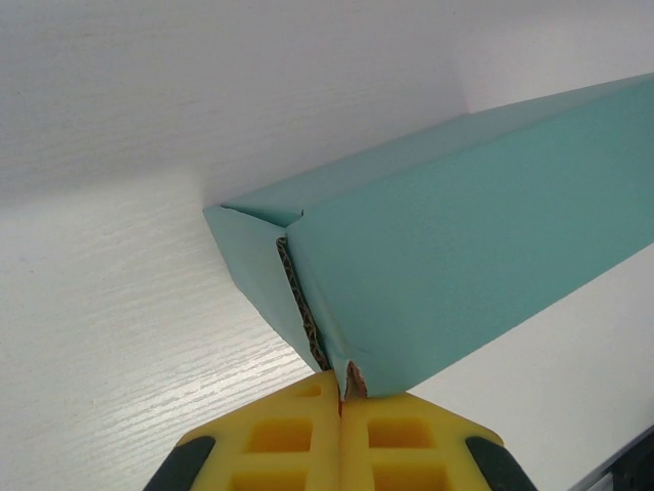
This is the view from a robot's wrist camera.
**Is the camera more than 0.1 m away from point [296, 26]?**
Yes

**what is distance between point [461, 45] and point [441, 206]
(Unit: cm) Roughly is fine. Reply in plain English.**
Between point [461, 45] and point [441, 206], the distance is 17 cm.

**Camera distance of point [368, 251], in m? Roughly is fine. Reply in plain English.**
Point [368, 251] has a depth from the camera of 0.08 m.

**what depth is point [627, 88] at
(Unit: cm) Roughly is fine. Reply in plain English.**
The z-distance from the camera to point [627, 88] is 11 cm.

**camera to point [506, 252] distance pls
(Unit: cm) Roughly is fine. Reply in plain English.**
Measured from the camera, point [506, 252] is 9 cm away.

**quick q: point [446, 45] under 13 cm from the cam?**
No

